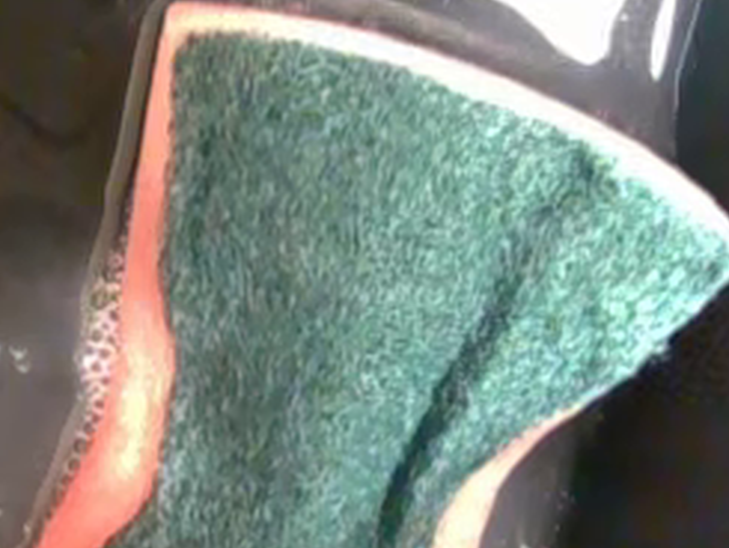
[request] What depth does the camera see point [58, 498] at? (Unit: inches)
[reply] 4.3 inches
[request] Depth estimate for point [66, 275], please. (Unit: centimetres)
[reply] 10.6 centimetres
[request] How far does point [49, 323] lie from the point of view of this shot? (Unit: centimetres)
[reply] 10.7 centimetres
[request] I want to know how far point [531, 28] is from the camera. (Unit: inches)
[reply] 4.2 inches
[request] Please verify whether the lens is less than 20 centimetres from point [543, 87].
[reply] yes
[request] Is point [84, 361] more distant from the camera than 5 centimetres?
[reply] yes
